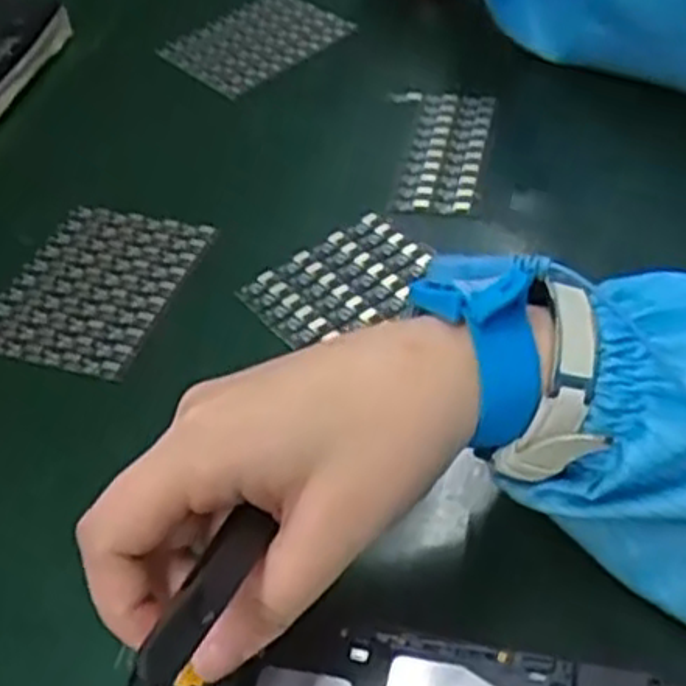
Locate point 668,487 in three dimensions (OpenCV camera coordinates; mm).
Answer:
(91, 40, 256)

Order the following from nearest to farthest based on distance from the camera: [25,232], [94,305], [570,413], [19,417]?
[570,413] → [19,417] → [94,305] → [25,232]

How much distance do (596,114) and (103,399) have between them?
279mm

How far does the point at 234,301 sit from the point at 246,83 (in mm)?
173

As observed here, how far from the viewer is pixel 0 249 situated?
17.85 inches

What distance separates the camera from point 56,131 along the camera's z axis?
536mm

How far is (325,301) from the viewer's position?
0.402 metres

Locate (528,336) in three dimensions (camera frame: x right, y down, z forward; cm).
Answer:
(5.0, -0.2, 24.8)

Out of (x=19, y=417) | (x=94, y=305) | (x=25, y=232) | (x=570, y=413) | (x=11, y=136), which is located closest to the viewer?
(x=570, y=413)

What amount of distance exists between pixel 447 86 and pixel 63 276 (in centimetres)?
22.6

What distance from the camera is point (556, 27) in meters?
0.476

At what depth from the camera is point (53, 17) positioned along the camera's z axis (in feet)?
1.903

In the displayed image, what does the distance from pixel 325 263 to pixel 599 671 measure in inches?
8.75

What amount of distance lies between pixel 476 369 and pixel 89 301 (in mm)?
229

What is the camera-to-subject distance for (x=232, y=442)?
228 millimetres

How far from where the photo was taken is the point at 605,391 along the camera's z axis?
253mm

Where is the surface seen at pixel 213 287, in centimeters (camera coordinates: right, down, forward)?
(-5.7, -2.5, 41.3)

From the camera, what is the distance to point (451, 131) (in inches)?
18.76

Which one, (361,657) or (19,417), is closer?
(361,657)

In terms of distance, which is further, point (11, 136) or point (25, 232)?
point (11, 136)

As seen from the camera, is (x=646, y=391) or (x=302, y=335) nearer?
(x=646, y=391)

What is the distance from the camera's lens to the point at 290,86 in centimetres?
51.9

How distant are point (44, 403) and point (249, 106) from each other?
22.2 centimetres
